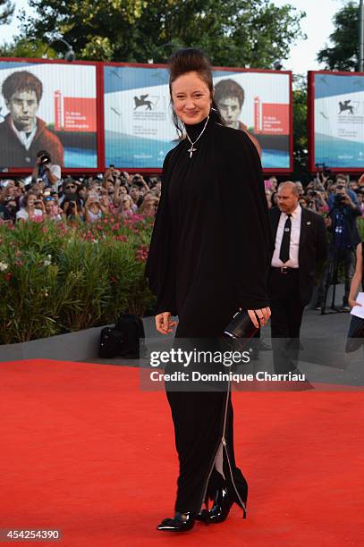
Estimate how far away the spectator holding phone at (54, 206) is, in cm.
1510.2
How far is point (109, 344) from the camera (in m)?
11.125
